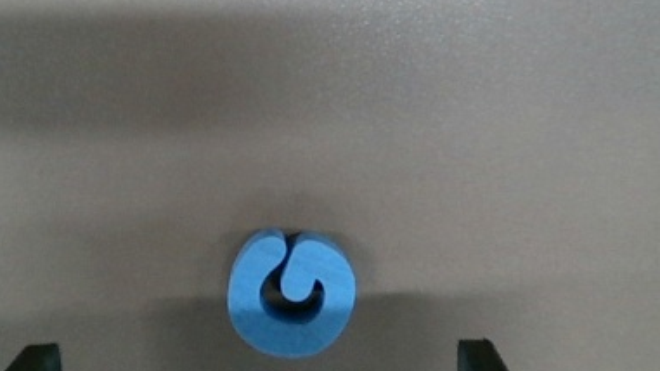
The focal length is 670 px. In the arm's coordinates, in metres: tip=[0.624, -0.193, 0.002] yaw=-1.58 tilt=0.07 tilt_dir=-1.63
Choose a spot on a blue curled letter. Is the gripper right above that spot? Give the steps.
Blue curled letter: at (293, 292)
Going straight down, the gripper lands at: (261, 351)
Error right in the picture ≈ 0.008 m
Error up in the picture ≈ 0.016 m
Picture right, in the arm's axes = (cos(yaw), sin(yaw)) = (cos(-1.58), sin(-1.58)) = (-0.009, -1.000)
Picture up, in the arm's axes = (-sin(yaw), cos(yaw)) = (1.000, -0.009)
Move = error right * picture right + error up * picture up = 0.008 * (-0.009, -1.000) + 0.016 * (1.000, -0.009) = (0.016, -0.008) m
Goal = tip + move = (0.624, -0.193) + (0.016, -0.008) = (0.640, -0.201) m
Length of the move = sqrt(0.016^2 + (-0.008)^2) = 0.018 m
Lined up (within 0.02 m)? 0.018 < 0.02, so yes
